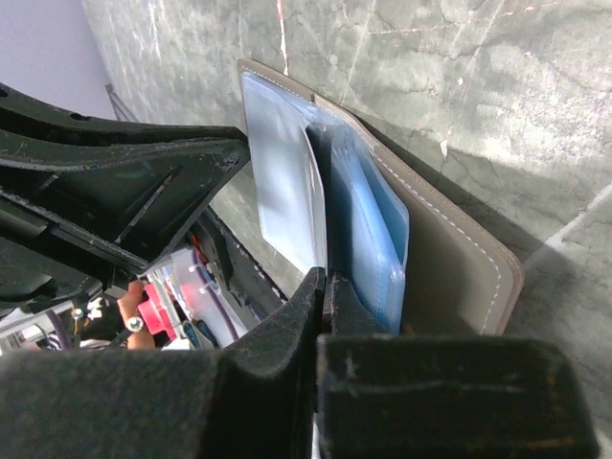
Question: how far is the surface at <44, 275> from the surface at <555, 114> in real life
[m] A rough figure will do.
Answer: Around 0.23 m.

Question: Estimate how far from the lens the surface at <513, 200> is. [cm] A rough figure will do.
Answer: Around 10 cm.

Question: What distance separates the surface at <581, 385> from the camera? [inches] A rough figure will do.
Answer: Around 4 in.

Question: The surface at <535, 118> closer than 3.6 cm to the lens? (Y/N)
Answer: N.

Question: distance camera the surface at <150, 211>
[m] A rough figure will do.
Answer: Around 0.22 m.

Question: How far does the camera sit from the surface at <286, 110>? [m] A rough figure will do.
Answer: Around 0.17 m.

